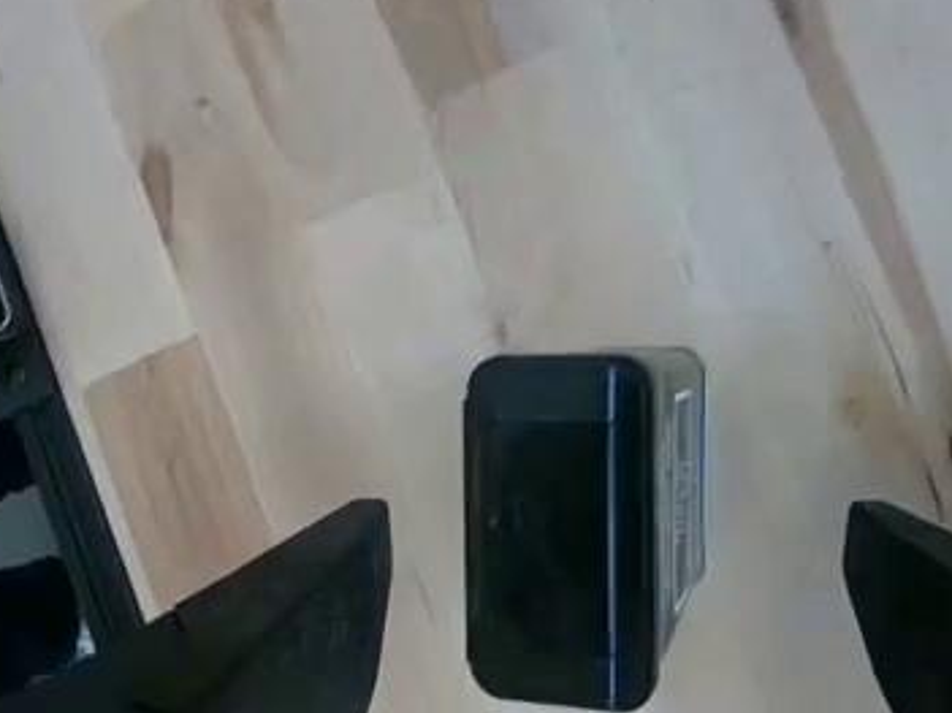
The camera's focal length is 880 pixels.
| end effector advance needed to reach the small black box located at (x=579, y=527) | 3 cm |
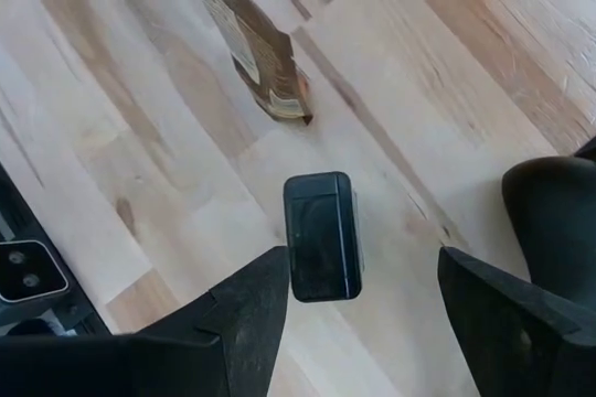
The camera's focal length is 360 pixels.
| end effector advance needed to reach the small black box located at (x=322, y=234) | 5 cm |
